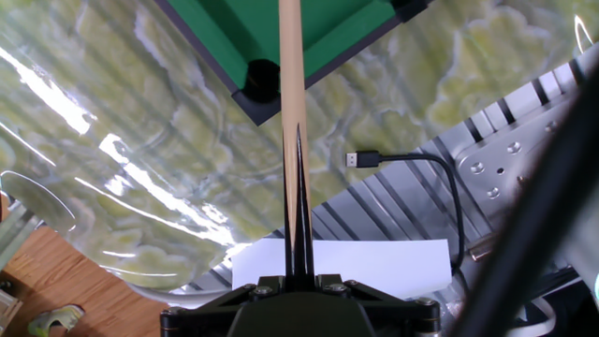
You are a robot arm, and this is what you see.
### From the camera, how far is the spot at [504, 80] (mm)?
Close to 456 millimeters.

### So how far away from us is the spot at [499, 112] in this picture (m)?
About 0.478 meters from the camera.

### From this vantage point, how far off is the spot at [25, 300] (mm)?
Somewhere near 2019 millimeters.

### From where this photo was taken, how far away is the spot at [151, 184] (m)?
It's roughly 0.528 meters from the lens.

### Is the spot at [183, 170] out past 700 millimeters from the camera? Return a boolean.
false

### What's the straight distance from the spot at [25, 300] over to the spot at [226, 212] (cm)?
Somewhere around 198.9 centimeters.

